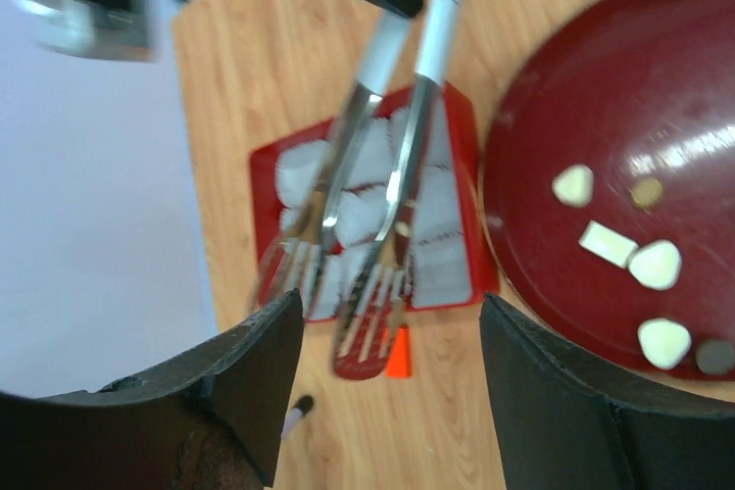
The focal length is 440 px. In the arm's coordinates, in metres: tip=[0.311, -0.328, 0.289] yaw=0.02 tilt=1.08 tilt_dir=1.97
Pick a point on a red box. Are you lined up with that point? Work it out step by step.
Red box: at (267, 208)
Where the gripper would land, going straight down: (574, 290)
Gap right in the picture ≈ -0.324 m
Gap up in the picture ≈ 0.088 m
Picture right, in the arm's axes = (cos(yaw), sin(yaw)) = (cos(0.02), sin(0.02)) = (1.000, 0.020)
Picture up, in the arm's axes = (-sin(yaw), cos(yaw)) = (-0.020, 1.000)
Move = gap right × picture right + gap up × picture up = -0.324 × (1.000, 0.020) + 0.088 × (-0.020, 1.000) = (-0.326, 0.082) m
Target = tip + move = (0.311, -0.328) + (-0.326, 0.082) = (-0.015, -0.246) m
Length of the move = √((-0.326)² + 0.082²) = 0.336 m
Lined up (within 0.02 m)? 0.336 ≥ 0.02, so no
